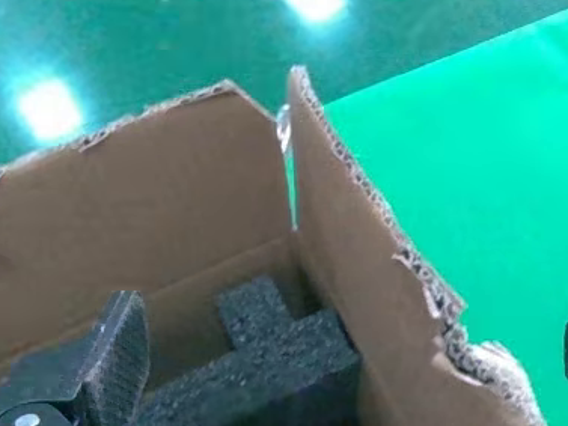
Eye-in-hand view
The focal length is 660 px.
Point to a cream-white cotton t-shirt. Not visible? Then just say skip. skip
Determine whether the surface at x=58, y=44 is positioned at a distance of less than 40 centimeters from the camera. no
Please report the distance between the lens and the surface at x=130, y=231. Report lengths in centimeters. Digits only. 32.3
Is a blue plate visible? no
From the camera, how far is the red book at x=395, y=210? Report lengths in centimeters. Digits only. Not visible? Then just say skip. skip
